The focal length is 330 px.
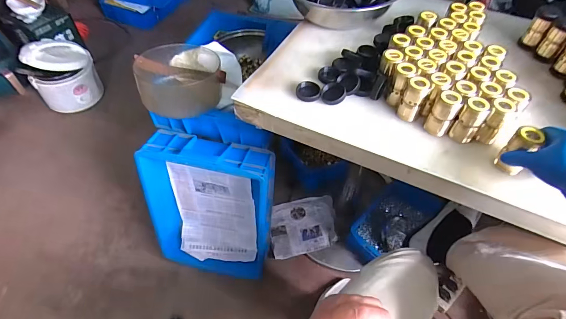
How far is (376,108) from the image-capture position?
619mm

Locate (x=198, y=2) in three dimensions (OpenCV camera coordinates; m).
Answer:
(-0.551, -1.025, 2.178)

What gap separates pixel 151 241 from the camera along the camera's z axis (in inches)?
49.08

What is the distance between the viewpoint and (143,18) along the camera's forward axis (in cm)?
207.5

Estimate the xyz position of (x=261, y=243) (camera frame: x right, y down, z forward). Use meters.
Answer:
(-0.069, 0.269, 1.067)

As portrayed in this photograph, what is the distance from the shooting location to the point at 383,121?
0.61m

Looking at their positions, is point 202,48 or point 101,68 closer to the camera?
point 202,48

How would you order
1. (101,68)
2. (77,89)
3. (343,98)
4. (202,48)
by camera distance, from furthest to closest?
(101,68) > (77,89) > (202,48) > (343,98)

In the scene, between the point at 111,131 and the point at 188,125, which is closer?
the point at 188,125

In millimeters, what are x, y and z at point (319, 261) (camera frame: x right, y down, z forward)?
(132, 363, 1195)

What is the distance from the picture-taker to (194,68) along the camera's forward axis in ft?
3.07

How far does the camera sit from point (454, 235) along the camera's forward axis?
0.73 m

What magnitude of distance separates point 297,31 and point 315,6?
6.5 centimetres

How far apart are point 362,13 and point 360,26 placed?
0.03 metres

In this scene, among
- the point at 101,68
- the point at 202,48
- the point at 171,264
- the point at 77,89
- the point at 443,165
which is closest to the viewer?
the point at 443,165

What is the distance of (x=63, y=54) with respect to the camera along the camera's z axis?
1.52 metres

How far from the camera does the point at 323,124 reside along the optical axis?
0.60 meters

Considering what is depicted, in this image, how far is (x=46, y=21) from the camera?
162.7 centimetres

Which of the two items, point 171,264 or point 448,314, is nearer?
point 448,314

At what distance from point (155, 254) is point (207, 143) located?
55.8 centimetres

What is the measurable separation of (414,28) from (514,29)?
333 mm

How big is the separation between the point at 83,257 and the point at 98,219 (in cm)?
18.4

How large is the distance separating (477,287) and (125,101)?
1640 mm
